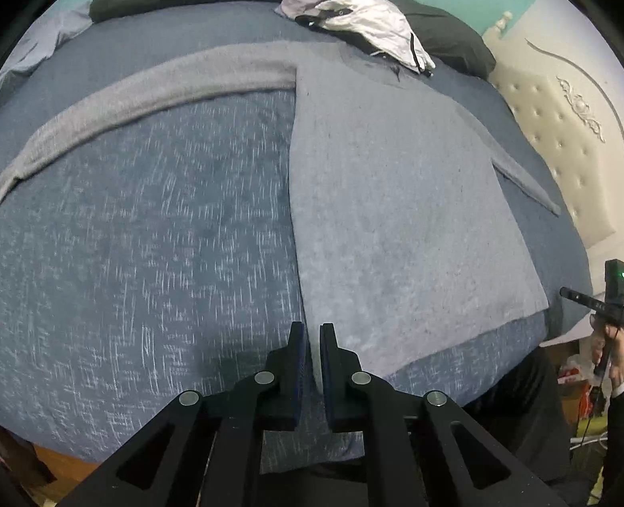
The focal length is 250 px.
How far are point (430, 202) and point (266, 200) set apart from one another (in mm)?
221

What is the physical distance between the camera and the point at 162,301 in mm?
172

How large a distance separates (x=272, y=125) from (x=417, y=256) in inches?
9.32

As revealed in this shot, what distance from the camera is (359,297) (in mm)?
221

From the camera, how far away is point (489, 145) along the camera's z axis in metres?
0.49

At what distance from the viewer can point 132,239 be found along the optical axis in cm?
18.0

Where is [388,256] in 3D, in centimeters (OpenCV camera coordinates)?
(8.0, 0.3, 25.1)

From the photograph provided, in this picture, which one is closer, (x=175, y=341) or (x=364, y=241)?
(x=175, y=341)

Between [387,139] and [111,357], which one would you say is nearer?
[111,357]

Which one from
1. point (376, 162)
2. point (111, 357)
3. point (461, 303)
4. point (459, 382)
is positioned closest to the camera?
point (111, 357)

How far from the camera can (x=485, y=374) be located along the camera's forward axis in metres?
0.24

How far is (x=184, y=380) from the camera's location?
15.5 cm

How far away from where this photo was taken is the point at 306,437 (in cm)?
16.6

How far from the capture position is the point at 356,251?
0.24m

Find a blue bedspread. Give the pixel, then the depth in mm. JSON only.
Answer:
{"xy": [150, 251], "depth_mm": 183}

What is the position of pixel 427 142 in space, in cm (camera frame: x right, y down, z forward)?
(20.1, -19.7, 37.1)

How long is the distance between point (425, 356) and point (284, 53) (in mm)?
503

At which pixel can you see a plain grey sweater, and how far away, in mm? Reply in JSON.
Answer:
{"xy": [409, 215], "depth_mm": 288}

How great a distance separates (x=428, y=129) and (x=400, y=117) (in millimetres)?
67
